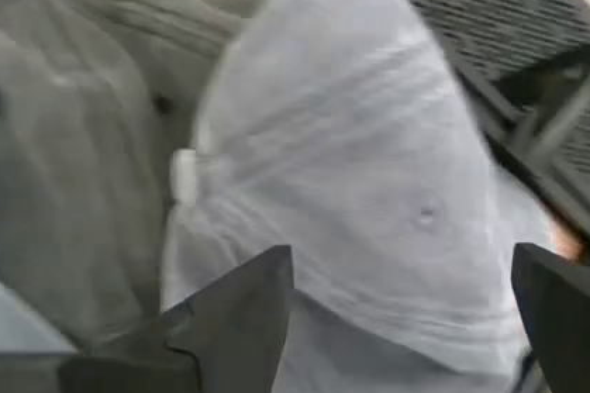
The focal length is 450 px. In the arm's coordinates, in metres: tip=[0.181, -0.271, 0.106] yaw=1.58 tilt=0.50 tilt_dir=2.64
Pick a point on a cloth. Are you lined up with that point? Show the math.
Cloth: pixel (335, 165)
Where the gripper would land: (365, 251)
Gap right in the picture ≈ -0.010 m
Gap up in the picture ≈ 0.026 m
Picture right, in the arm's axes = (cos(yaw), sin(yaw)) = (cos(1.58), sin(1.58)) = (-0.009, 1.000)
Picture up, in the arm's axes = (-sin(yaw), cos(yaw)) = (-1.000, -0.009)
Move = gap right × picture right + gap up × picture up = -0.010 × (-0.009, 1.000) + 0.026 × (-1.000, -0.009) = (-0.026, -0.010) m
New position = tip + move = (0.181, -0.271) + (-0.026, -0.010) = (0.155, -0.281) m
Length of the move = √((-0.026)² + (-0.010)²) = 0.028 m
Lined up (within 0.02 m)? 0.028 ≥ 0.02, so no
